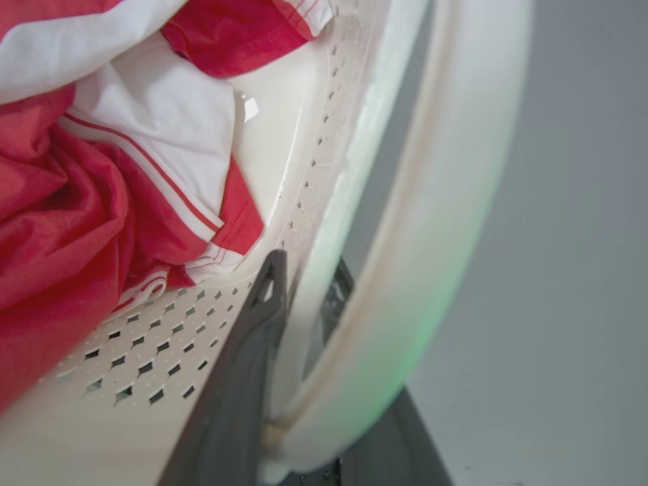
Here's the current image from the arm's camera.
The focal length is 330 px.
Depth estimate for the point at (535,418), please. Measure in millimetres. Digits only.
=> 372
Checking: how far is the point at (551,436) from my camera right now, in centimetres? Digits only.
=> 37.3
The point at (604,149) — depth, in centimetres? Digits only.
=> 38.9
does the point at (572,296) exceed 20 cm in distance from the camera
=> yes
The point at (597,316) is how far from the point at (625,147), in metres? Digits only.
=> 0.194
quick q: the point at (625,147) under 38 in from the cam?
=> yes
